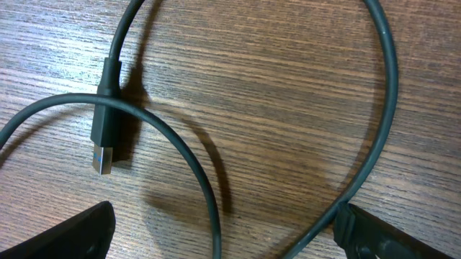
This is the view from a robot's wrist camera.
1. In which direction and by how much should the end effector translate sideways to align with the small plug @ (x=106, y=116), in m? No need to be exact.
left: 0.05 meters
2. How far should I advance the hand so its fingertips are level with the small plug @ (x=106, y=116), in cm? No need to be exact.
2 centimeters
